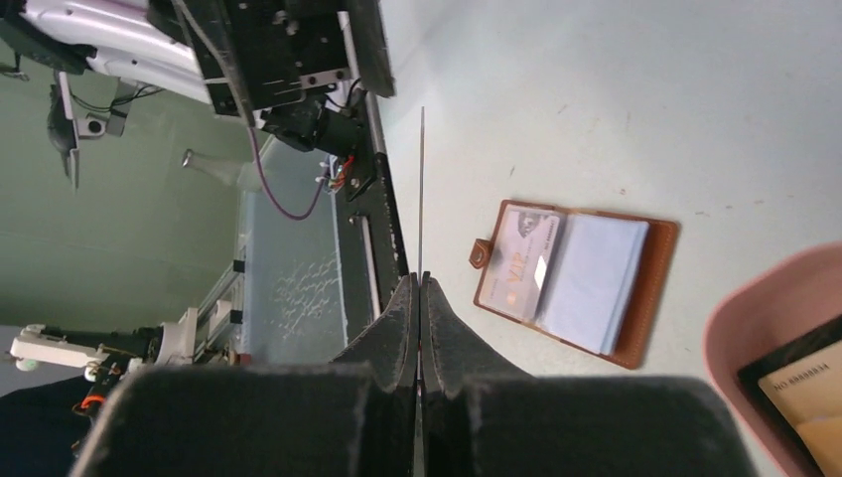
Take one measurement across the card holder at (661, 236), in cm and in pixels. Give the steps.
Real size ≈ 16.4 cm
Edge pixels: (473, 244), (660, 298)
Apparent size = sqrt((660 - 473)^2 + (298 - 244)^2) = 195 px
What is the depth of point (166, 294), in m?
1.825
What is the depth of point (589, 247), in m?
0.322
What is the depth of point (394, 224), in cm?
54.8
